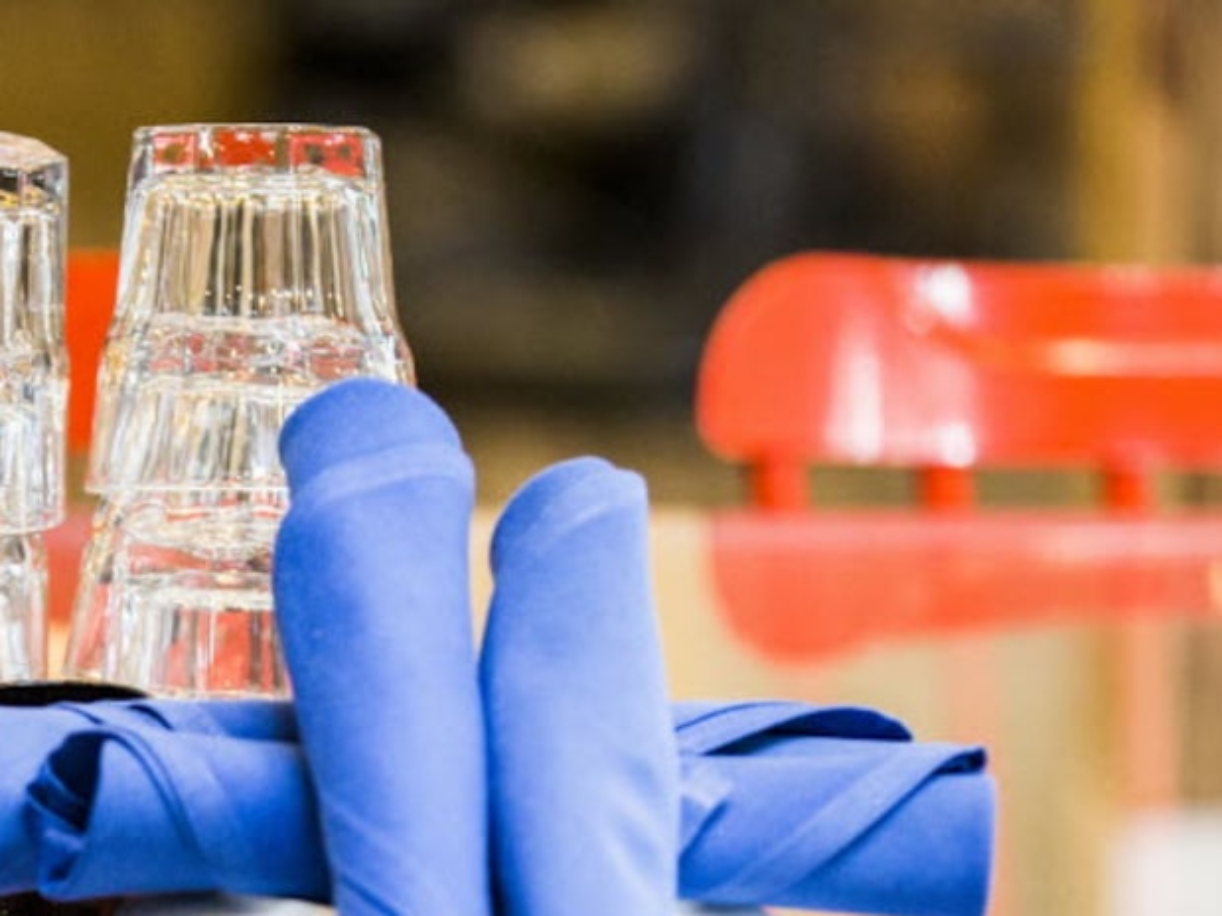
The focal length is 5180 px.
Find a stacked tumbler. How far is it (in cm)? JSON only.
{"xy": [220, 389], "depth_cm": 143.7}
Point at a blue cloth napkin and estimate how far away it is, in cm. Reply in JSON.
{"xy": [733, 812], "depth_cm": 129.7}
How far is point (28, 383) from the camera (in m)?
1.43
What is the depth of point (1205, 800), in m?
1.55
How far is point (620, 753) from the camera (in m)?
1.27
